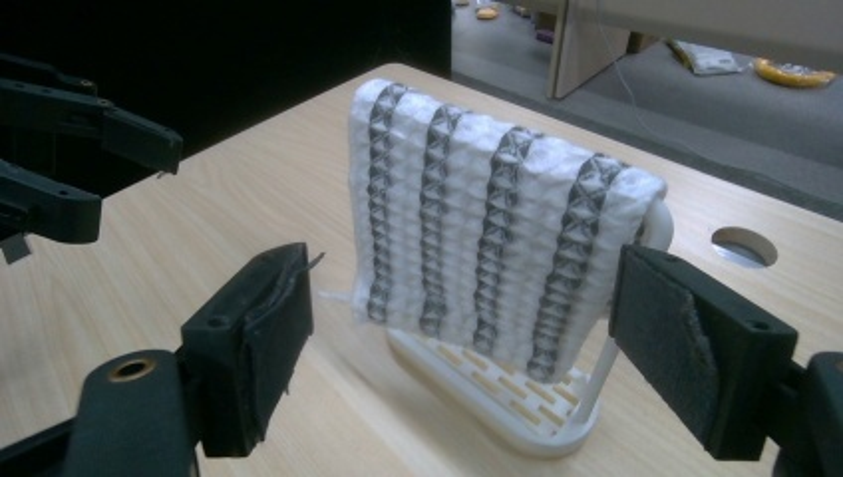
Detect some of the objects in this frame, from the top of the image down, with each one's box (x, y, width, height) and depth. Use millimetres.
yellow object: [754, 58, 81, 29]; 1716 mm
striped white towel: [350, 80, 316, 302]; 189 mm

